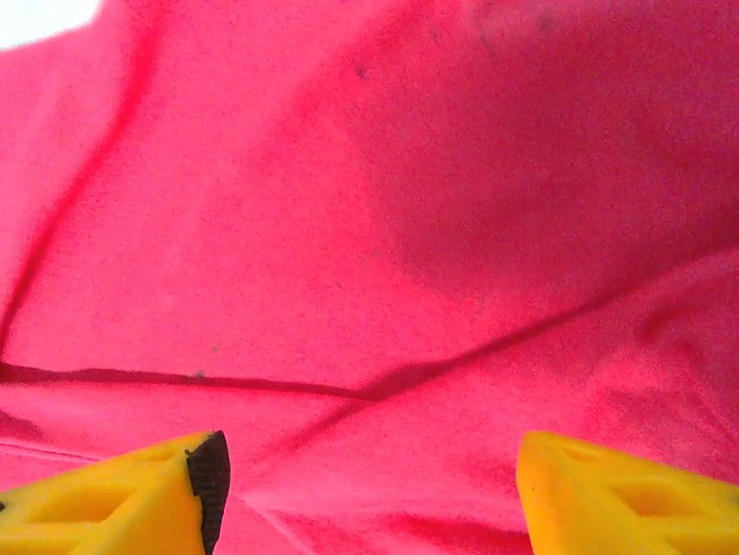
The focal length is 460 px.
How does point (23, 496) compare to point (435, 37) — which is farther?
point (435, 37)

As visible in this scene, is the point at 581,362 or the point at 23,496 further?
the point at 581,362

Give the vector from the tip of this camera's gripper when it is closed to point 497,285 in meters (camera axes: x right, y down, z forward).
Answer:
(0.039, -0.035, 0.047)

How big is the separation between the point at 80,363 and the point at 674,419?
9.36 inches

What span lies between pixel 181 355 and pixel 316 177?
0.09 m

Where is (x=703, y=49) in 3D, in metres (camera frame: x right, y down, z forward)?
(0.087, -0.061, 0.118)

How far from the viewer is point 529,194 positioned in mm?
136

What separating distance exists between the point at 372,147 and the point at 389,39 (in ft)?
0.11

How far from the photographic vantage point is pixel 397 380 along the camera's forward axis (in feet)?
0.51

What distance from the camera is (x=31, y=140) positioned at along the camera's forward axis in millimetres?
216

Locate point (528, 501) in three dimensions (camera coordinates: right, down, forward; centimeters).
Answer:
(3.1, 4.3, 8.9)

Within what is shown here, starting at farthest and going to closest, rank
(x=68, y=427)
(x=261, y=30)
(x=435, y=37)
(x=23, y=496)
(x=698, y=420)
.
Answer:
(x=68, y=427) → (x=261, y=30) → (x=435, y=37) → (x=698, y=420) → (x=23, y=496)

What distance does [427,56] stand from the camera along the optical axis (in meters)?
0.14

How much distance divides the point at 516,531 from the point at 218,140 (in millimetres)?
172

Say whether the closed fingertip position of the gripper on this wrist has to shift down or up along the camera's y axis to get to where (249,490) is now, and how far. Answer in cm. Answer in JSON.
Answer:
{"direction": "down", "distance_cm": 4.7}

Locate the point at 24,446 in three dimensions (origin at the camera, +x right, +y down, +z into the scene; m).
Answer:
(-0.173, 0.082, 0.225)

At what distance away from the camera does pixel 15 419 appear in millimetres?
229

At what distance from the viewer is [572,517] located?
0.07 m

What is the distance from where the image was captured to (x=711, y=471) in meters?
0.12

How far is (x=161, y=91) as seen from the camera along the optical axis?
0.605 feet

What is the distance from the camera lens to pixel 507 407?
14.1 centimetres

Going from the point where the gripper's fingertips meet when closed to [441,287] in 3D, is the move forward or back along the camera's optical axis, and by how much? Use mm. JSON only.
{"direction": "forward", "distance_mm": 54}

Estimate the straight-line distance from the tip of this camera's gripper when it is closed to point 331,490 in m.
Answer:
0.09

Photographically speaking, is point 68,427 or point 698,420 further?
point 68,427

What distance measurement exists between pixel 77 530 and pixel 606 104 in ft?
0.49

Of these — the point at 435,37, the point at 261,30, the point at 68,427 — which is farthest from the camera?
the point at 68,427

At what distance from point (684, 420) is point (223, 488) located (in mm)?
120
